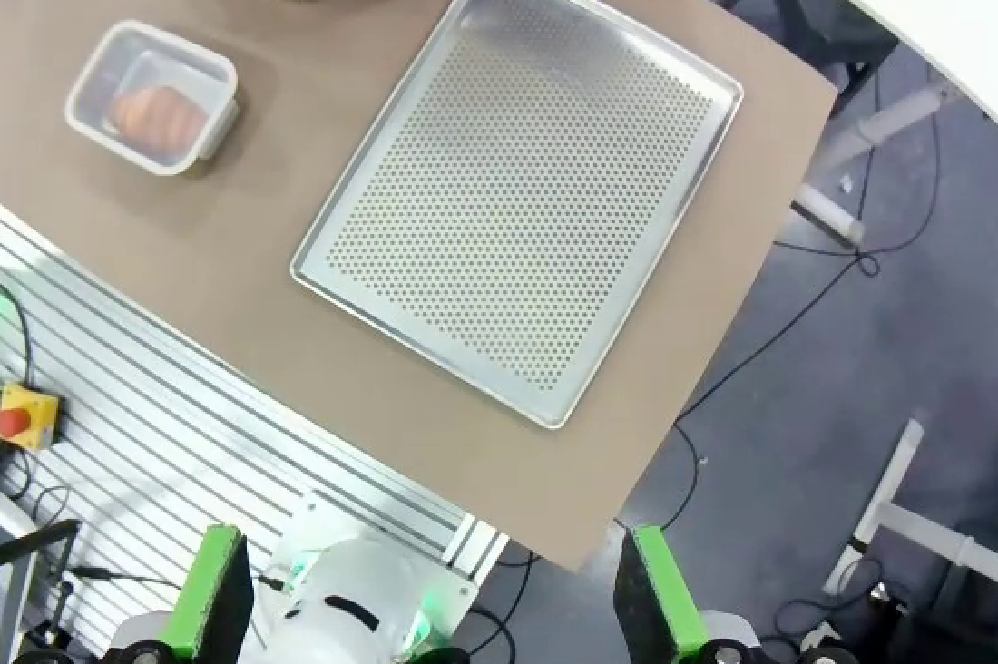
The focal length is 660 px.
Query: After mirroring the image left-to-right, is the bread near (160, 120) on the right or left side?
(A) left
(B) right
Result: B
Query: Which way, left or right, should the bread near (160, 120) be pushed, as seen from the camera, to bring it to the middle of the picture?
(A) left
(B) right
Result: B
